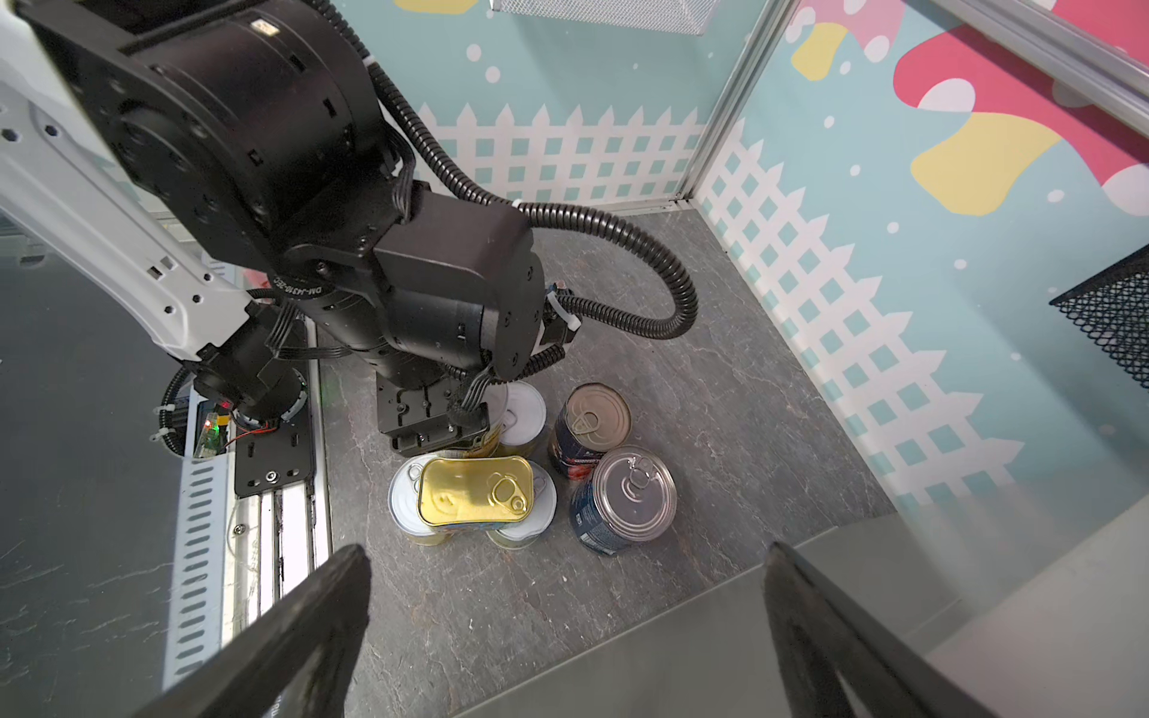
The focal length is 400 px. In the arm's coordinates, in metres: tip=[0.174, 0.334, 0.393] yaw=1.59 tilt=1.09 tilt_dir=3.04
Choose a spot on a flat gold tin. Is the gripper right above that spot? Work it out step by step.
Flat gold tin: pixel (476, 490)
Going straight down, the gripper lands at: (474, 627)
Gap right in the image ≈ -0.015 m
Gap up in the image ≈ 0.094 m
Image right, in the arm's axes = (cos(yaw), sin(yaw)) = (cos(1.59), sin(1.59)) = (-0.019, 1.000)
Image up, in the arm's axes = (-sin(yaw), cos(yaw)) = (-1.000, -0.019)
Move = gap right × image right + gap up × image up = -0.015 × (-0.019, 1.000) + 0.094 × (-1.000, -0.019) = (-0.094, -0.017) m
Goal = tip + move = (0.174, 0.334) + (-0.094, -0.017) = (0.080, 0.317) m
Length of the move = √((-0.094)² + (-0.017)²) = 0.096 m
Lined up (within 0.02 m)? 0.096 ≥ 0.02, so no
